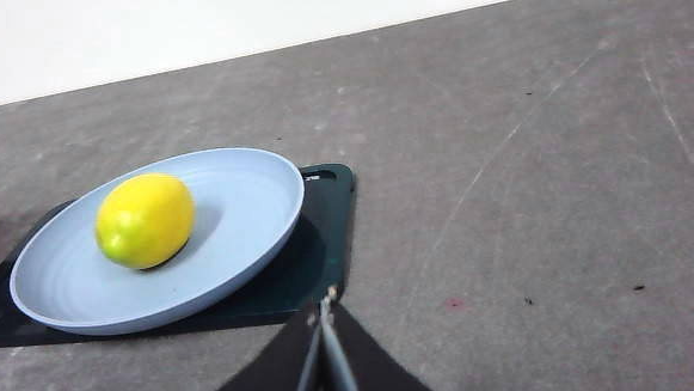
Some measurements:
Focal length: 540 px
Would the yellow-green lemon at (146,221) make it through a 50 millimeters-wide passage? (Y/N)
N
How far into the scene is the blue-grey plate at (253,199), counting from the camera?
396 millimeters
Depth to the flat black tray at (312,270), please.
325 millimeters
